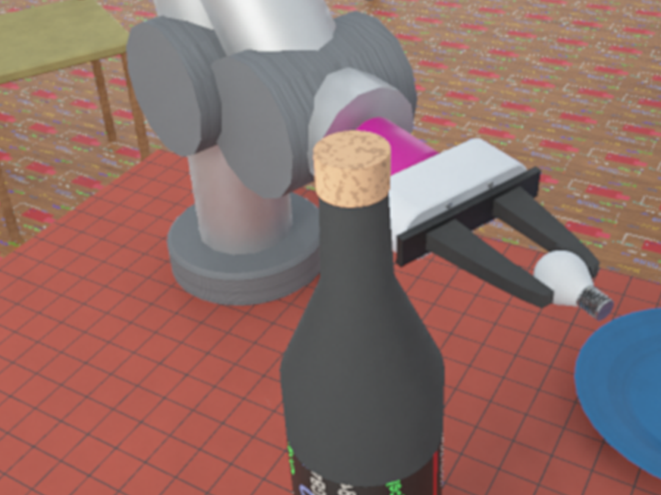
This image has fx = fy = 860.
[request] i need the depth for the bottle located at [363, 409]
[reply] 36.8 centimetres
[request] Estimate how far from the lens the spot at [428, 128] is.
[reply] 261.0 centimetres
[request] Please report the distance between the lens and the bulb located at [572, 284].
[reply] 46.4 centimetres
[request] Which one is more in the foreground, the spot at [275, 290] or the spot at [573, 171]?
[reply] The spot at [275, 290]
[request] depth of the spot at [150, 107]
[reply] 67.5 centimetres
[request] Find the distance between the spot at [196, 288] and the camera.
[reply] 73.2 centimetres
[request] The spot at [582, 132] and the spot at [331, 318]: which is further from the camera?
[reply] The spot at [582, 132]
